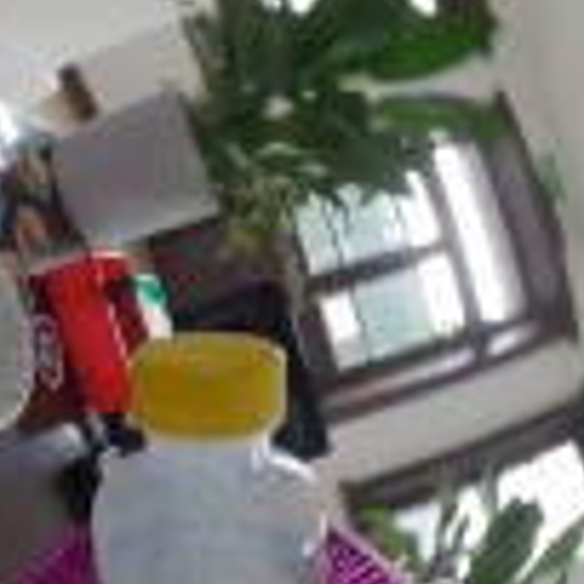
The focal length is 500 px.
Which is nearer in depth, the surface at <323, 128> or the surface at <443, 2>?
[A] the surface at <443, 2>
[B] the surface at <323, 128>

B

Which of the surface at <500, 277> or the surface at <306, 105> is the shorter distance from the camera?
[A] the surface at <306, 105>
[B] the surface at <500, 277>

A

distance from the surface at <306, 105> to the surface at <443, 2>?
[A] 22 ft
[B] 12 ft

B

